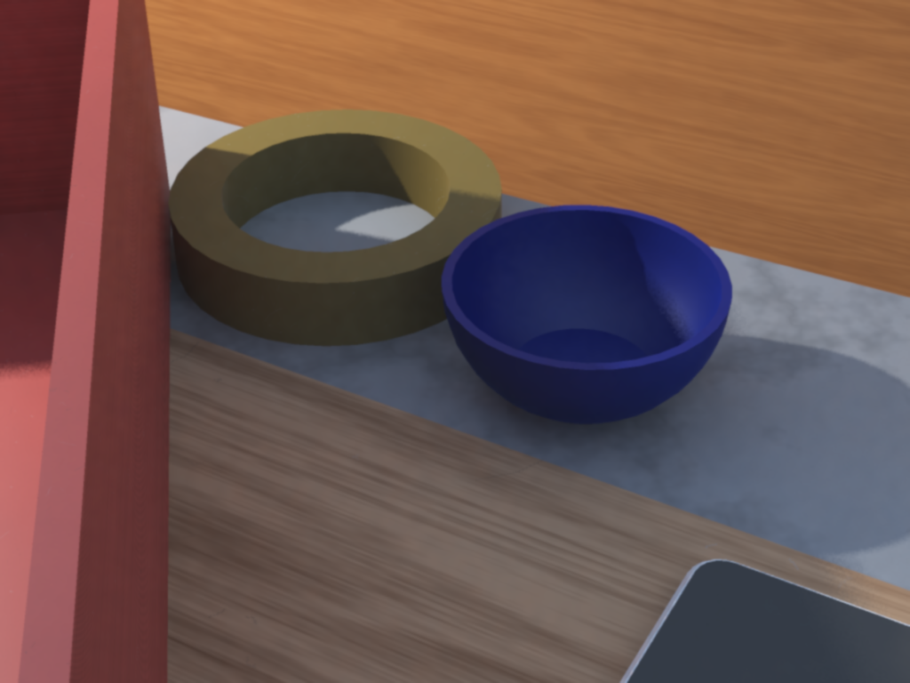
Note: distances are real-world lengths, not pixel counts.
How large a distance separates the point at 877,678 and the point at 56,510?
0.209 m

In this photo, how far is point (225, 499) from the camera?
442 mm

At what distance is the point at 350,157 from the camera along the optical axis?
565mm

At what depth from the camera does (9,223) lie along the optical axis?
551 millimetres

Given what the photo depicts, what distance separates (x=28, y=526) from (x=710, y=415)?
197 mm

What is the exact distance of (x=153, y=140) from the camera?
0.506 m

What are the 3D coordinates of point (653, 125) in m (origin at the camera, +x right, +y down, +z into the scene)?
(0.096, -0.104, 0.769)

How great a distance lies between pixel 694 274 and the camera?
48.0cm

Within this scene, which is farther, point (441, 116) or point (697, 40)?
point (441, 116)

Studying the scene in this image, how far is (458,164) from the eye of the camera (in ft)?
1.773

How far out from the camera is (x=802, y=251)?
0.769 meters

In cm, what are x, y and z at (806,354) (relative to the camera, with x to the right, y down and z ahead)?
(10.9, 0.4, 49.4)

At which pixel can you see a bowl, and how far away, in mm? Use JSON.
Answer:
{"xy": [586, 309], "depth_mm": 500}

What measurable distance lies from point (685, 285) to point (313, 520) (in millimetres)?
136

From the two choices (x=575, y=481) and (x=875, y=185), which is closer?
(x=575, y=481)

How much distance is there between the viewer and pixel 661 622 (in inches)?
15.46

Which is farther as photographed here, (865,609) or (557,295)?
(557,295)

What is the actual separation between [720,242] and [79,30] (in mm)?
373
